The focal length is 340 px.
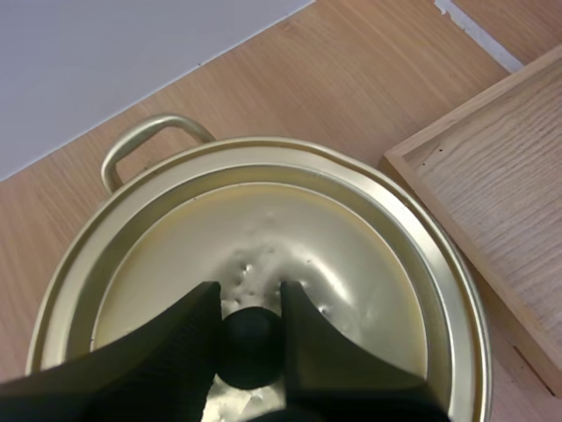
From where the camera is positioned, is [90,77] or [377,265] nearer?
[377,265]

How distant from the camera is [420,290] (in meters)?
0.14

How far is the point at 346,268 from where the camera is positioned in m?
0.14

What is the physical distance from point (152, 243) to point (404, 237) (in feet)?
0.34

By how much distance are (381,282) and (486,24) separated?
0.24 meters

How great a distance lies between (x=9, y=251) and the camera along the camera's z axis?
23.4cm

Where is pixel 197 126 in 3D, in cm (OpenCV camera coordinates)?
(-4.1, -3.8, 15.4)

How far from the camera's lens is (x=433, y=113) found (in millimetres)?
239

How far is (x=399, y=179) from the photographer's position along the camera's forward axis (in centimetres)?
20.6

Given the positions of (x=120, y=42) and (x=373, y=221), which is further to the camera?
(x=120, y=42)

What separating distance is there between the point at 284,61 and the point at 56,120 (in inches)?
6.67

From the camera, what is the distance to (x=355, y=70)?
255mm

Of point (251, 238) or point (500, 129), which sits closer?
point (251, 238)

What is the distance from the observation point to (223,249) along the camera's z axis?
142 mm

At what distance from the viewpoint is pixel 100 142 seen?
254mm

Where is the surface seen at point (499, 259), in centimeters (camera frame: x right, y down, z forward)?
(12.4, 2.9, 19.8)

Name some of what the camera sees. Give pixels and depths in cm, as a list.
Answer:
- black lid knob (252,345): 11.2 cm
